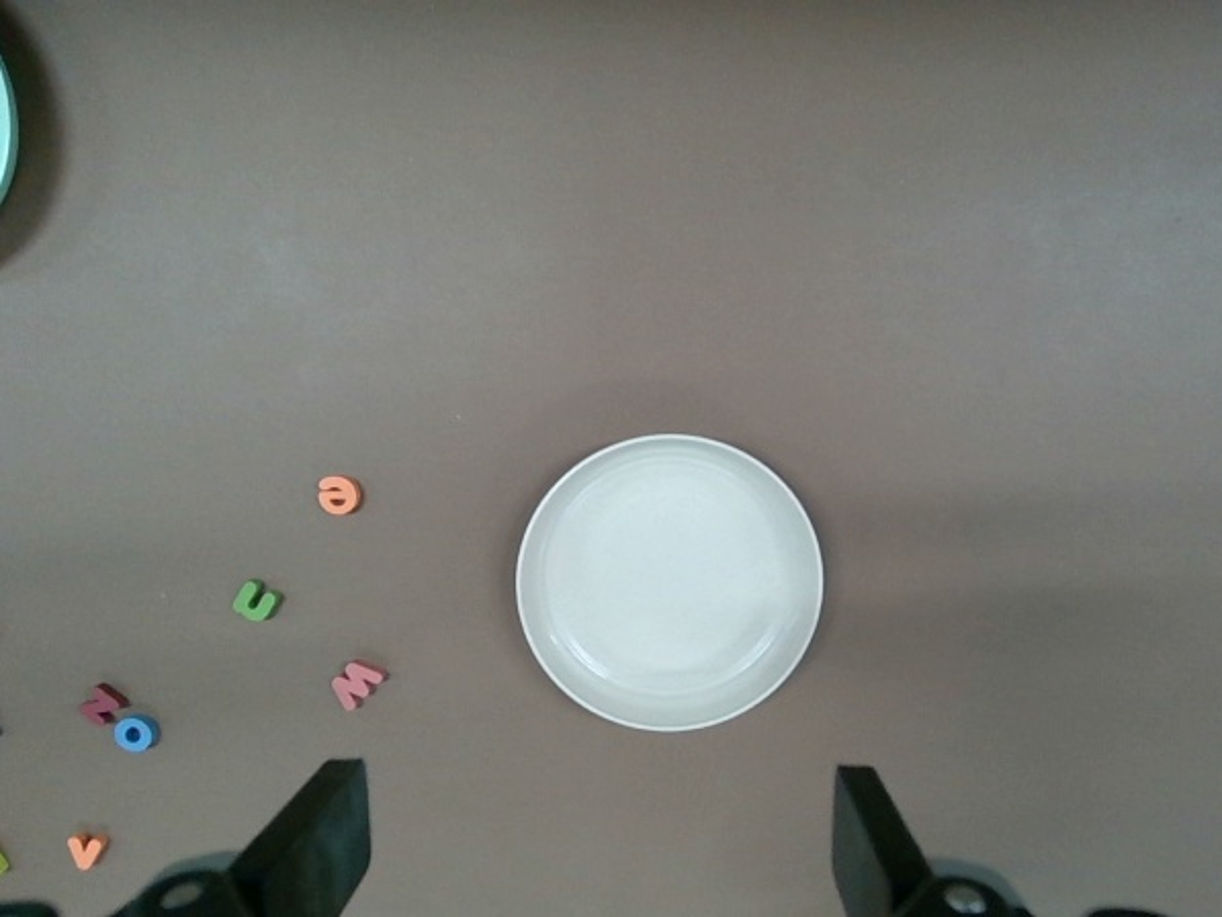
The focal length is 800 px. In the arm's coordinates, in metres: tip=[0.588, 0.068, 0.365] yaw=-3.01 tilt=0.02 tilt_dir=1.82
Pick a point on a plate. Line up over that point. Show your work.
Plate: at (670, 563)
Going straight down, the gripper lands at: (637, 512)
Gap right in the picture ≈ 0.022 m
Gap up in the picture ≈ -0.035 m
Picture right, in the arm's axes = (cos(yaw), sin(yaw)) = (cos(-3.01), sin(-3.01)) = (-0.991, -0.131)
Picture up, in the arm's axes = (-sin(yaw), cos(yaw)) = (0.131, -0.991)
Move = gap right × picture right + gap up × picture up = 0.022 × (-0.991, -0.131) + (-0.035) × (0.131, -0.991) = (-0.026, 0.032) m
Target = tip + move = (0.588, 0.068) + (-0.026, 0.032) = (0.562, 0.100) m
Length of the move = √((-0.026)² + 0.032²) = 0.041 m
Lined up before the move (within 0.02 m)? 0.041 ≥ 0.02, so no
